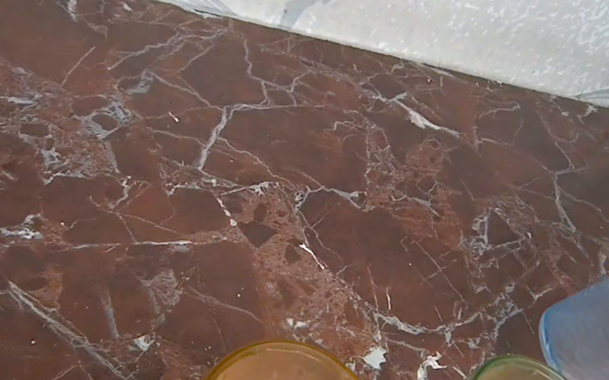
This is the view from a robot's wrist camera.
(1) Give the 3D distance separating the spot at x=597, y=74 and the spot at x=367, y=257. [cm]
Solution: 55.2cm
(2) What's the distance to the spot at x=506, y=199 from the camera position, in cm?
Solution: 58.3cm
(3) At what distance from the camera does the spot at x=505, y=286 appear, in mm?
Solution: 500mm
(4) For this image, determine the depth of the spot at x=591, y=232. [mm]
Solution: 605mm
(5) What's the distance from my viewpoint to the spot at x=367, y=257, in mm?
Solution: 459mm
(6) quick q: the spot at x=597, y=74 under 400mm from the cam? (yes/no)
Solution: No
